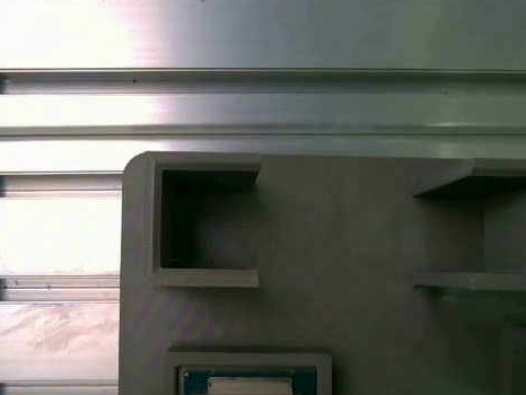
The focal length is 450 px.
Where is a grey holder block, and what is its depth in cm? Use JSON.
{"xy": [520, 208], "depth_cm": 14.4}
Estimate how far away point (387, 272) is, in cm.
16.5
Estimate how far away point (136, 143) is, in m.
0.172
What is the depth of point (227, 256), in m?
0.165
